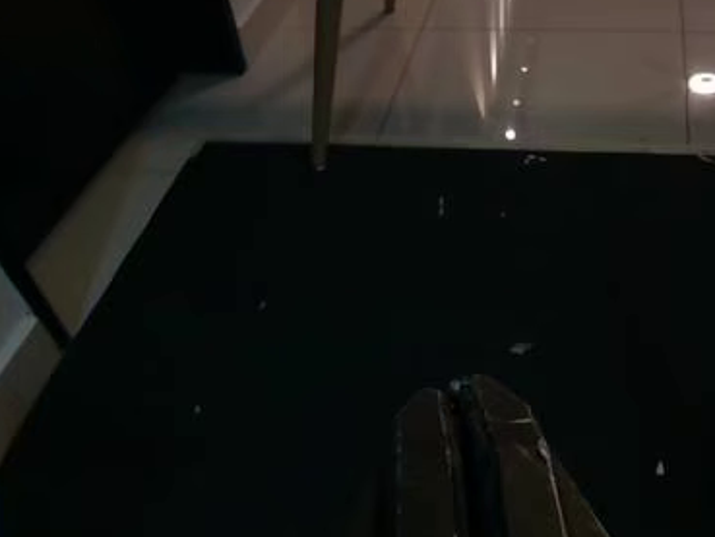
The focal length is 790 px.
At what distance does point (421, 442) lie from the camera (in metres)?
0.089

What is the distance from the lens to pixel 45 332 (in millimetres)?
1140

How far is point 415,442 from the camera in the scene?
0.089 metres

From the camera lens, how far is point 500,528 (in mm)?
74

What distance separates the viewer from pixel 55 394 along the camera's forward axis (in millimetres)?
1131

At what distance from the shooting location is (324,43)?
1308 mm

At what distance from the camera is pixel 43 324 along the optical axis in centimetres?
113.3

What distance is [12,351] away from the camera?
1080 millimetres

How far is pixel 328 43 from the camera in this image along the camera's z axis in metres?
1.310
